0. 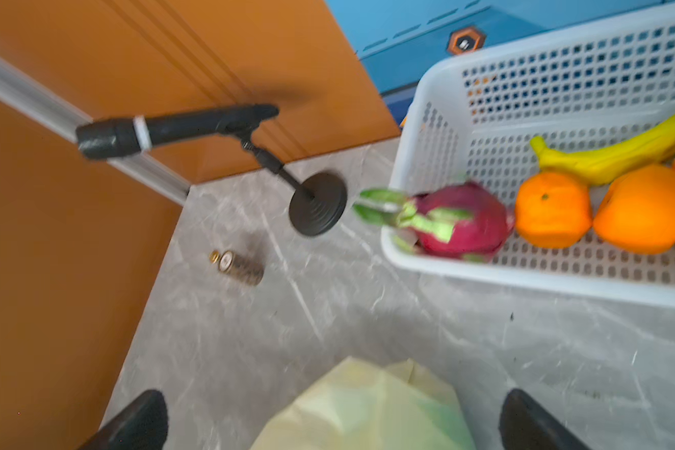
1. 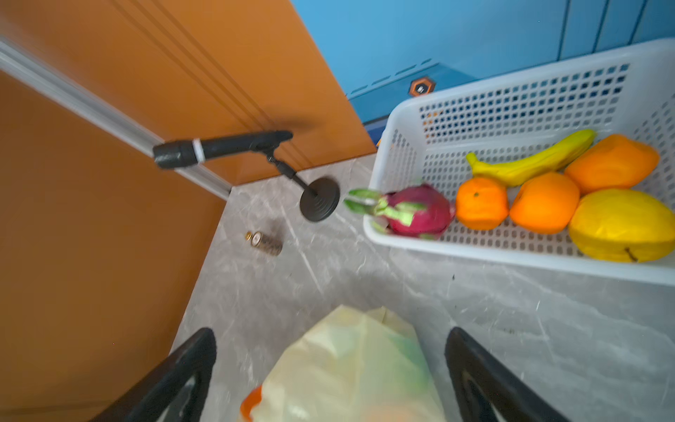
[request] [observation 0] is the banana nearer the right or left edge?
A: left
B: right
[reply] B
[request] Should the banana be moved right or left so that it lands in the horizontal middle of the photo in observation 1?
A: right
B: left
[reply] B
